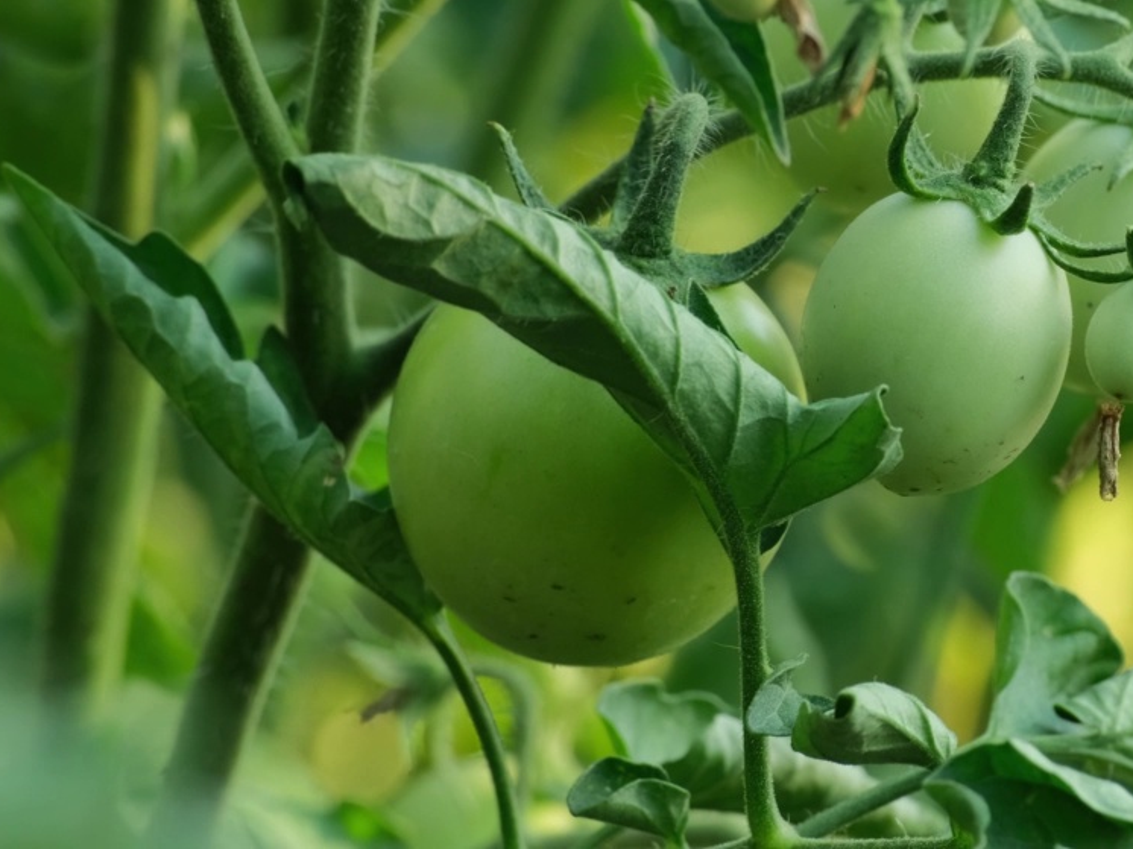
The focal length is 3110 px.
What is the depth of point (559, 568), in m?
0.39
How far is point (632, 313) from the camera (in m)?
0.35
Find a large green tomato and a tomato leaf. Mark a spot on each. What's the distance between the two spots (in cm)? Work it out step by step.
Large green tomato: pixel (555, 494), depth: about 38.4 cm
Tomato leaf: pixel (599, 330), depth: about 35.2 cm
Offset across the image: about 2.2 cm
Depth offset = 38.4 - 35.2 = 3.2 cm
Total distance = sqrt(offset across the image^2 + depth offset^2) = sqrt(2.2^2 + 3.2^2) = 3.9 cm
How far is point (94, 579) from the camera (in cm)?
48.4
